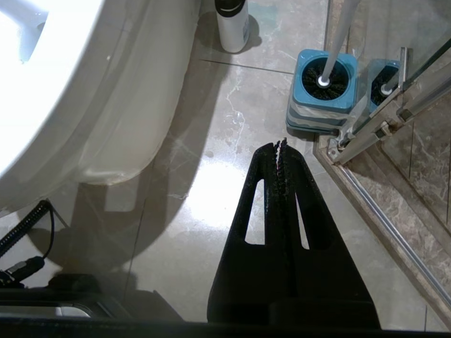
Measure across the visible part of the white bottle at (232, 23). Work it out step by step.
Actual size ≈ 6.2 cm
Opposite edges: (218, 25), (248, 22)
Size in pixels = √((248 − 218)² + (25 − 22)²) = 30 px
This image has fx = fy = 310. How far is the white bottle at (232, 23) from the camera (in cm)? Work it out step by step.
Distance from the camera = focal length × actual size / size in pixels = 310 × 6.2 / 30 = 64.1 cm
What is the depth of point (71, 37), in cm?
29.8
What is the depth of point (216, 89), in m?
0.682
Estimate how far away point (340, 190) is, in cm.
64.6
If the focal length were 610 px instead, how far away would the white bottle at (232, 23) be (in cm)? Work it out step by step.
Distance from the camera = focal length × actual size / size in pixels = 610 × 6.2 / 30 = 126.1 cm
